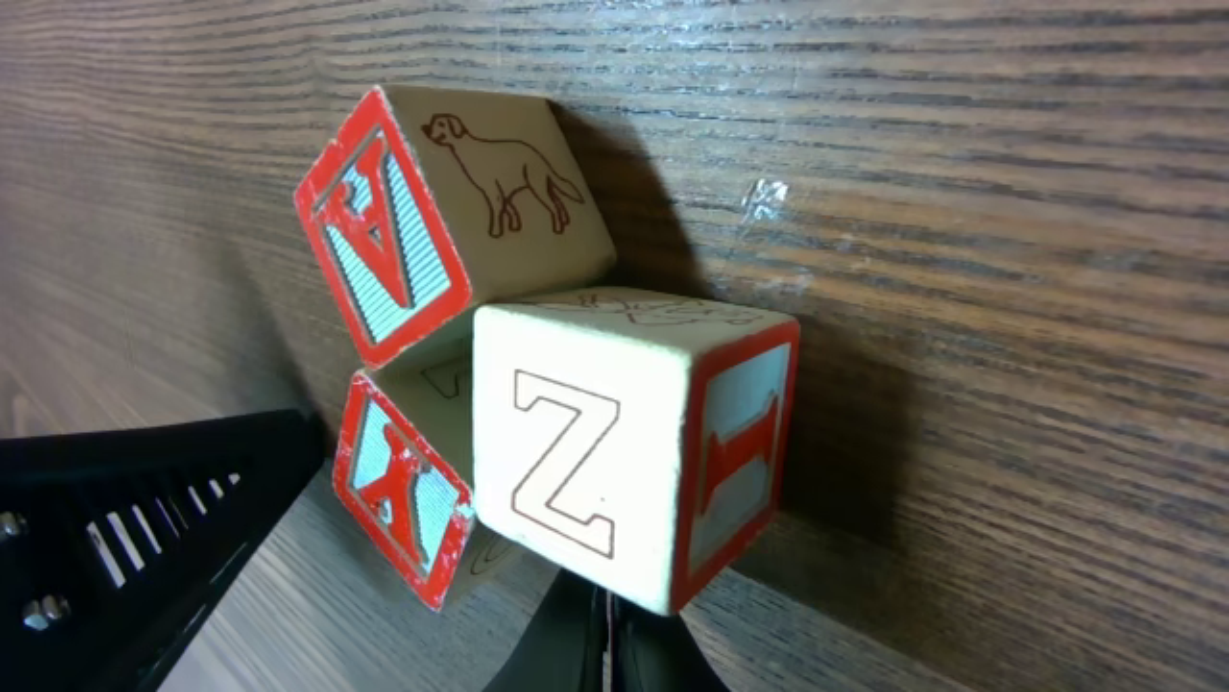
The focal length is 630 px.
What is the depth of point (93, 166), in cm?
23.2
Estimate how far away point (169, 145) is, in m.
0.185
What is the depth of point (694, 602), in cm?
10.5
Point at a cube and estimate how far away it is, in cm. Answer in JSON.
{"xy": [634, 381], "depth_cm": 6.2}
